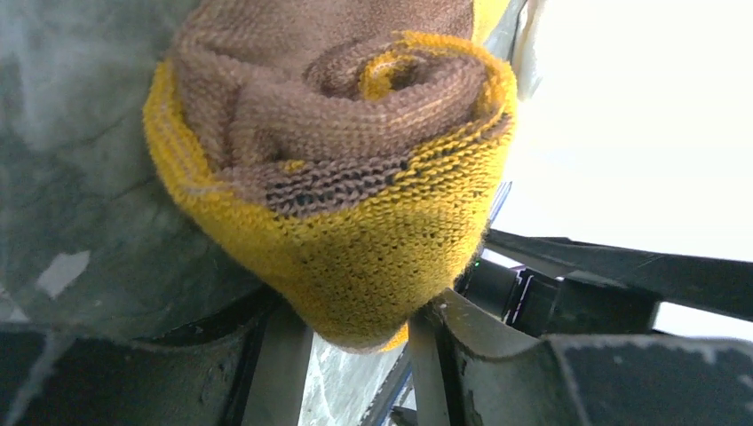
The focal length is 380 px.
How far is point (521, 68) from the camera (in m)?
0.349
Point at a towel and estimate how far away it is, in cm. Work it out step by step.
Pixel: (330, 106)
Endpoints: (160, 176), (500, 176)
Apparent span = 500 − 160 = 340 px
Actual span ≈ 6.5 cm
Depth = focal length × actual span ÷ apparent span = 380 × 6.5 ÷ 340 = 7.3 cm
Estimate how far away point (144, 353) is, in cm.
4.1
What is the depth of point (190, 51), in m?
0.074
